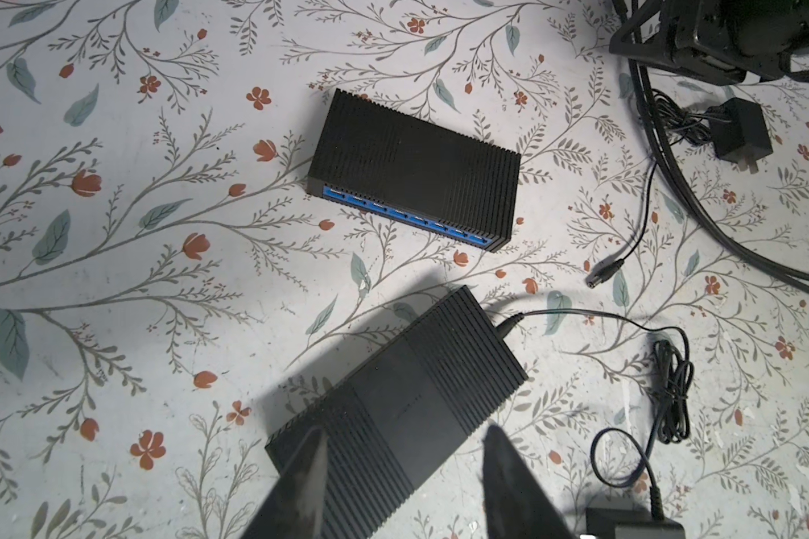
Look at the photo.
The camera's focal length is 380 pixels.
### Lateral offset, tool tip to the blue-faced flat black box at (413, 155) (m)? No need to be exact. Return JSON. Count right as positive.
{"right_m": 0.01}

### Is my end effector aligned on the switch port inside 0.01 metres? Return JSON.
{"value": false}

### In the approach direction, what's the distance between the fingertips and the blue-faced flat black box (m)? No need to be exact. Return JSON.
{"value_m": 0.19}

